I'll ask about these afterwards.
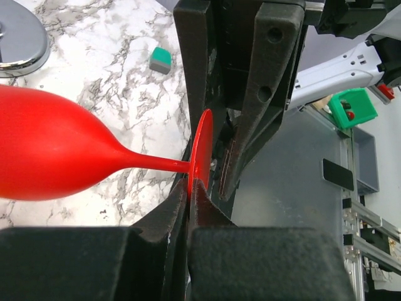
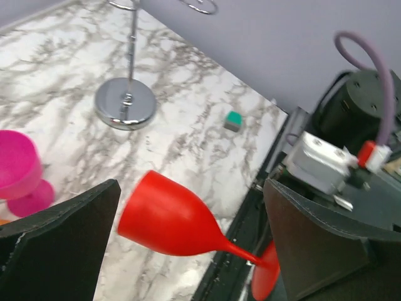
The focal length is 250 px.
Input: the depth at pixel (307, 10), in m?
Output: about 0.610 metres
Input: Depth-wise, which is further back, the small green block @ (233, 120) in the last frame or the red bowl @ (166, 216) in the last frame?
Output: the small green block
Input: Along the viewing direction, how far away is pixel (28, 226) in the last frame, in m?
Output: about 0.078 metres
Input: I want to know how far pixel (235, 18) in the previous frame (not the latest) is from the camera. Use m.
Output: about 0.139 metres
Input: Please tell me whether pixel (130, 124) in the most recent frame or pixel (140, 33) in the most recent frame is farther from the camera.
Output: pixel (140, 33) in the most recent frame
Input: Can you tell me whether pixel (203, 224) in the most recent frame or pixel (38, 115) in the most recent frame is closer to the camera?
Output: pixel (203, 224) in the most recent frame
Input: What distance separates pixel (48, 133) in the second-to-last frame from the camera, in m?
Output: about 0.131 metres
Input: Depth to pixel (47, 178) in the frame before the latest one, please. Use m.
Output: about 0.130 metres
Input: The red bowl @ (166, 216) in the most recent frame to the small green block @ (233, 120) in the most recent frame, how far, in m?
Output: about 0.465 metres
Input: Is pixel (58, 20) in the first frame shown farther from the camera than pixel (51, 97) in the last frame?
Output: no
